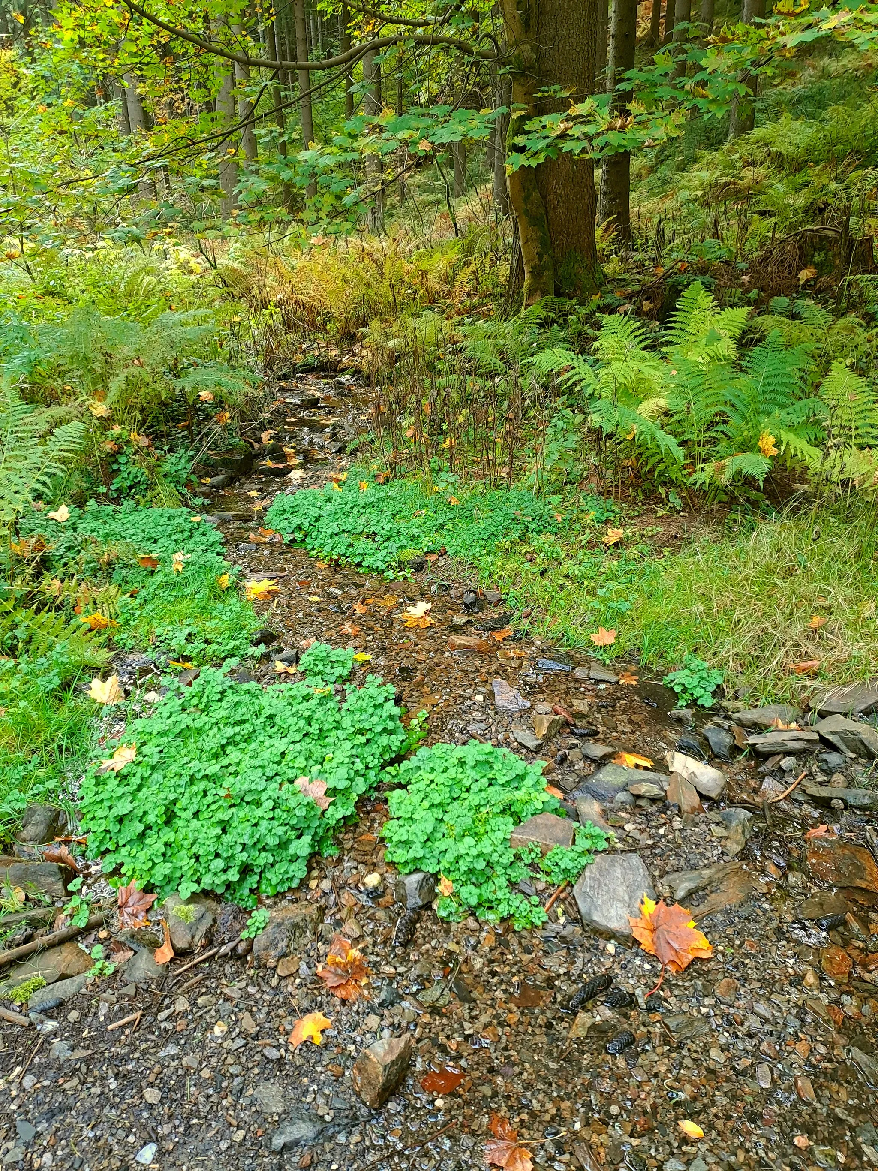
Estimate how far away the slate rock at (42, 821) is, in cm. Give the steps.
Edges: (21, 823), (67, 823)
Real span ≈ 19.0 cm
Apparent span = 67 - 21 = 46 px
Focal length ≈ 680 px
Distance = focal length * real span / apparent span = 680 * 19.0 / 46 = 280.9 cm
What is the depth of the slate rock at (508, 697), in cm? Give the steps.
Edges: (493, 679), (525, 709)
Real span ≈ 22.3 cm
Apparent span = sqrt((525 - 493)^2 + (709 - 679)^2) = 44 px
Distance = focal length * real span / apparent span = 680 * 22.3 / 44 = 344.6 cm
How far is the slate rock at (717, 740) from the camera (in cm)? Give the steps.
Edges: (711, 725), (729, 760)
Real span ≈ 18.6 cm
Apparent span = sqrt((729 - 711)^2 + (760 - 725)^2) = 39 px
Distance = focal length * real span / apparent span = 680 * 18.6 / 39 = 324.3 cm
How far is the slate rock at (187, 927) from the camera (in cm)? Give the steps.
Edges: (176, 893), (176, 954)
Real span ≈ 22.6 cm
Apparent span = 954 - 893 = 61 px
Distance = focal length * real span / apparent span = 680 * 22.6 / 61 = 251.9 cm
